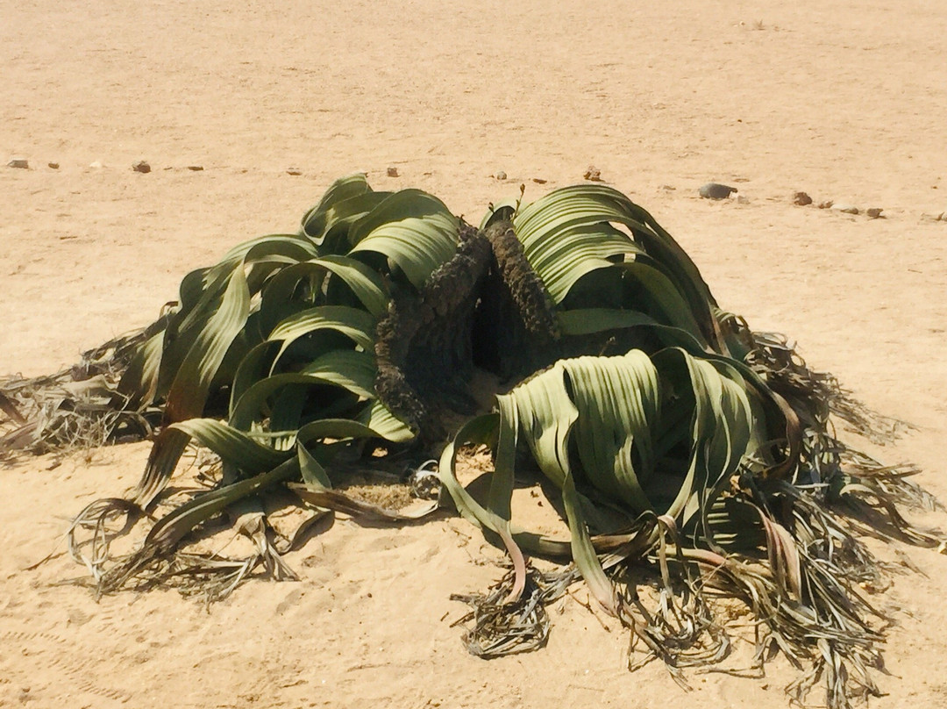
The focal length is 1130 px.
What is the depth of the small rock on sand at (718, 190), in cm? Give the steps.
Endpoints: (700, 187), (736, 192)
Physical span ≈ 19.0 cm
Span in pixels = √((736 - 700)² + (192 - 187)²) = 36 px
Depth = focal length · physical span / span in pixels = 1130 · 19.0 / 36 = 596.4 cm
